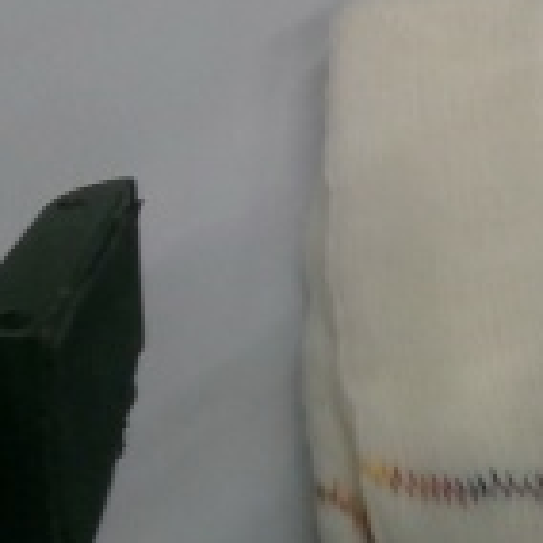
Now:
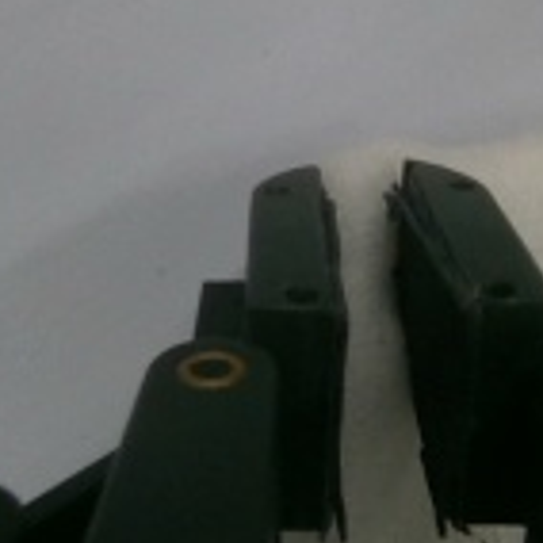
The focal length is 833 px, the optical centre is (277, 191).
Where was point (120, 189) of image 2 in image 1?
[240, 27]
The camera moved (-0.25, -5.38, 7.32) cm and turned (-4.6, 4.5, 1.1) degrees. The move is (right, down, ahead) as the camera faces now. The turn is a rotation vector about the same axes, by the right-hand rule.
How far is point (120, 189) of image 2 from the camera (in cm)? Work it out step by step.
Match in image 1: (240, 27)
Lens distortion: small
Corrected for the turn = (240, 27) rotated by (4.6, -4.5, -1.1) degrees = (169, -44)
Disparity in y = -44 - 189 = -233 px
Pixels from centre = -44 - 191 = -235 px
Depth = (focal length · move down - pixels from centre · move ahead) / disparity = (833 · (-5.38) - (-235) · 7.32) / (-233) = (-4481.54 - (-1720.2)) / (-233) = -2761.34 / (-233) = 11.9 cm
